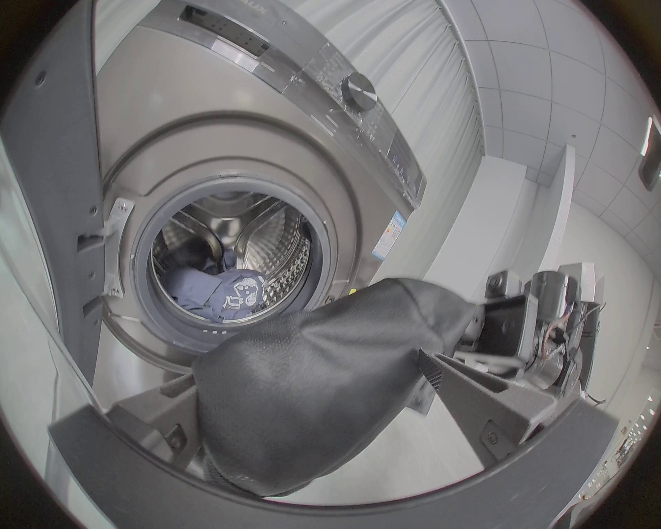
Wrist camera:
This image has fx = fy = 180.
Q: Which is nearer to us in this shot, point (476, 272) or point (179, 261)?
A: Point (179, 261)
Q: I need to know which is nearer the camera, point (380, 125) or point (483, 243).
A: Point (380, 125)
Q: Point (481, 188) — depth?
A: Around 203.7 centimeters
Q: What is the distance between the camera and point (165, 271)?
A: Around 33.7 centimeters
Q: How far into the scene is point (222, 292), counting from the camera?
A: Around 40.8 centimeters
